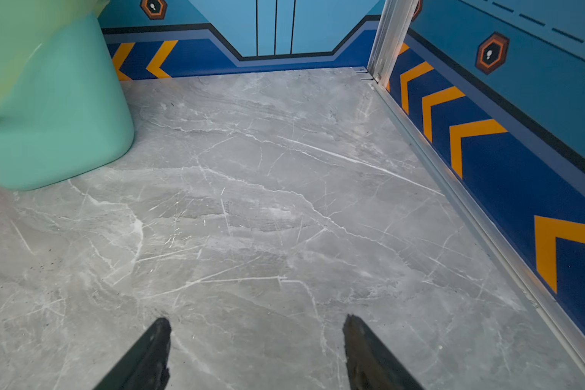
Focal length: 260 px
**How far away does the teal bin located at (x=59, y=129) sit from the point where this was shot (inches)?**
~11.5 inches

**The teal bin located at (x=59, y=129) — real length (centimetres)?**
~19.0 centimetres

